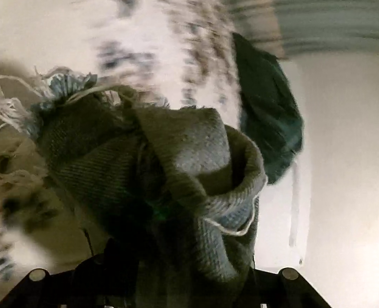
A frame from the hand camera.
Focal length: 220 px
| farthest of the floral bed cover at (26, 21) and the point at (155, 1) | the point at (155, 1) |
| the point at (200, 78) depth value | 66.1 cm |
| the point at (71, 68) observed depth | 25.9 cm |
| the point at (265, 101) depth | 112.2 cm |
| more remote of the point at (122, 25) and the point at (274, 125) | the point at (274, 125) |
| real distance the point at (71, 68) to the floral bed cover at (26, 21) | 10.6 cm |
